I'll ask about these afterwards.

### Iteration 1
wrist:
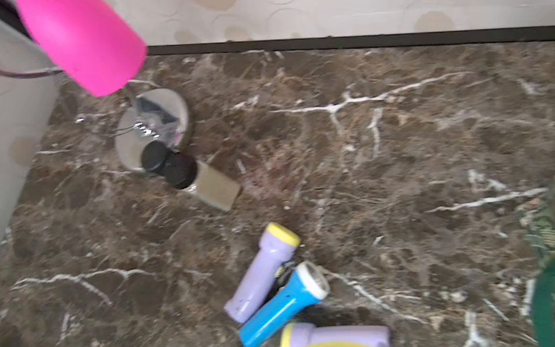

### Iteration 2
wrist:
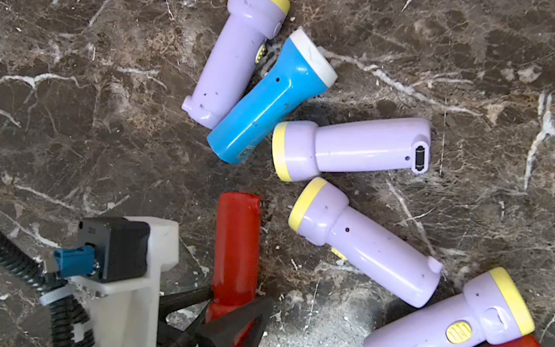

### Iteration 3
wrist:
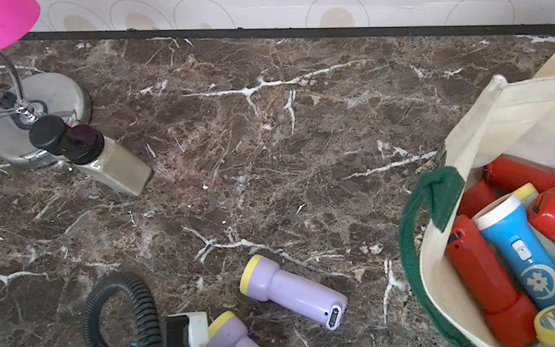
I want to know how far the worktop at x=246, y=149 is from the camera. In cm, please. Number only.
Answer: 51
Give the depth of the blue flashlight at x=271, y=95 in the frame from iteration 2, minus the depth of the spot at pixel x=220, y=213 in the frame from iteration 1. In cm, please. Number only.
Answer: -25
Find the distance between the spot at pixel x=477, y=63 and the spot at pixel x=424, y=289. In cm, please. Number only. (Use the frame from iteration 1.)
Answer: 28
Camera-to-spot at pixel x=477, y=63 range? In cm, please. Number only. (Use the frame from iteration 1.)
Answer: 44
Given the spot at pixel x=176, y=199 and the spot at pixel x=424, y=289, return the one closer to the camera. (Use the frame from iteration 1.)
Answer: spot at pixel x=424, y=289
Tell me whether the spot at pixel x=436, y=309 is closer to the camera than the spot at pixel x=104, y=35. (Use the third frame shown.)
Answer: Yes
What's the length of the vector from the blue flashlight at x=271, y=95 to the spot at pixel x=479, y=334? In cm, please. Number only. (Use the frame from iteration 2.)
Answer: 23
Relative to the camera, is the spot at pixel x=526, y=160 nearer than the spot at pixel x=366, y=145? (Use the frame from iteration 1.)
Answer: Yes
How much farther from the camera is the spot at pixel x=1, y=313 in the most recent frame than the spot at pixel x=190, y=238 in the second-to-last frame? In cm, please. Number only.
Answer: 15
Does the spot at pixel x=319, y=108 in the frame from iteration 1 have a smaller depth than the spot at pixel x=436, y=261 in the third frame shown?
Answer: No
